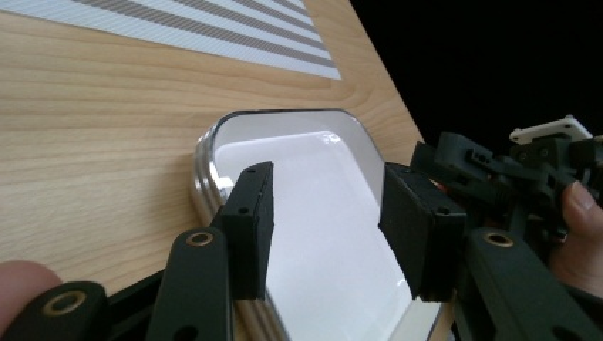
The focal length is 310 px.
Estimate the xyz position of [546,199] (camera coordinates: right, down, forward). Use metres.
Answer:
(0.165, 0.019, 0.206)

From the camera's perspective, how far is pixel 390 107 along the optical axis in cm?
41.4

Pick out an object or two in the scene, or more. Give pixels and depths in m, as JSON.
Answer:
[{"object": "tray", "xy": [319, 142], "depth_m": 0.226}]

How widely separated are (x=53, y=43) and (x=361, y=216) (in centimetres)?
19.6

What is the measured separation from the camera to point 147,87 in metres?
0.153

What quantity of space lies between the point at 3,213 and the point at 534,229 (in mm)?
311

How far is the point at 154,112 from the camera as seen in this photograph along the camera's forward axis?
0.491 feet

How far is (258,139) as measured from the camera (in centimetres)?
18.6

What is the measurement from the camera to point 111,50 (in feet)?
0.481

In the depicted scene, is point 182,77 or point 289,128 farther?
point 289,128

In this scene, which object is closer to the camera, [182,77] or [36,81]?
[36,81]

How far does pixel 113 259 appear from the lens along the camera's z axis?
0.367 ft

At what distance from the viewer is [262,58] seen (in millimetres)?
238

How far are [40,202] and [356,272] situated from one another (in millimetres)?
163

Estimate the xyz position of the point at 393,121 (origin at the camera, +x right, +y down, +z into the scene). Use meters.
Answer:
(0.118, -0.063, 0.397)

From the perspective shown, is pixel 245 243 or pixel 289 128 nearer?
pixel 245 243

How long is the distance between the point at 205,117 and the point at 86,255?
0.091 m

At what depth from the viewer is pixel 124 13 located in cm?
16.1
